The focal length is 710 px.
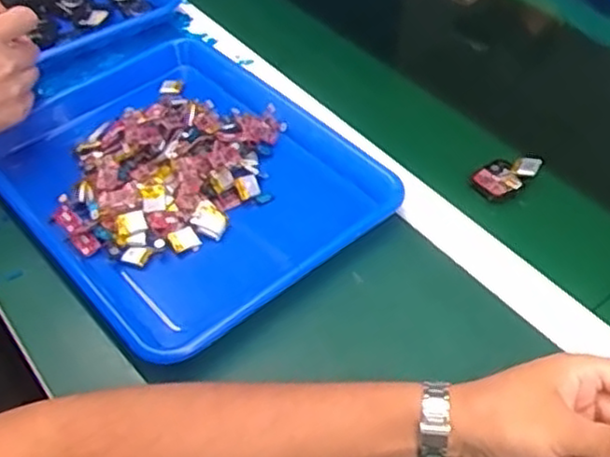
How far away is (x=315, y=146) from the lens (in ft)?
2.126

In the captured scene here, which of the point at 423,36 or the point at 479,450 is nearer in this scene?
the point at 479,450

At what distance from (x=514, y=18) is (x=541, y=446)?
1.151 m

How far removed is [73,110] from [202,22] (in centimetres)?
18.6

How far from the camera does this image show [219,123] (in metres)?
0.638

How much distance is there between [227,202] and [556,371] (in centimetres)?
30.2

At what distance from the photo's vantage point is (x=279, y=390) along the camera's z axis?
0.419m

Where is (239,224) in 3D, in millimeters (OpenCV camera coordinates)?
(-54, -3, 588)

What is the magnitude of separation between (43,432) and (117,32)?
492 millimetres

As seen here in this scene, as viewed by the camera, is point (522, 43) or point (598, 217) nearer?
point (598, 217)

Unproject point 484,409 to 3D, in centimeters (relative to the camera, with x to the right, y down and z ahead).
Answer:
(10.0, 10.1, 39.1)

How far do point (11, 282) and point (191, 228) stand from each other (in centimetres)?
14.4

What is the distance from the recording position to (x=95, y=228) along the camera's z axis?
57.5cm

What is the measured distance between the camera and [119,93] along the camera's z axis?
0.706m

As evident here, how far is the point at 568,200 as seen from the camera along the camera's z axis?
23.10 inches

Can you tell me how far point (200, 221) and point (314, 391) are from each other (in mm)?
205

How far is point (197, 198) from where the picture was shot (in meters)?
0.583

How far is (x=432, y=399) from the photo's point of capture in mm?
403

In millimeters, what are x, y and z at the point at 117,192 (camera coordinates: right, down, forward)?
(-153, -29, 591)

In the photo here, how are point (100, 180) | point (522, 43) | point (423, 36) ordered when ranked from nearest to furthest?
point (100, 180)
point (522, 43)
point (423, 36)

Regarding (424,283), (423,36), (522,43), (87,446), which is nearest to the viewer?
(87,446)

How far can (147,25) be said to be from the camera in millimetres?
773

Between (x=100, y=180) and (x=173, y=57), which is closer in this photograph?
(x=100, y=180)
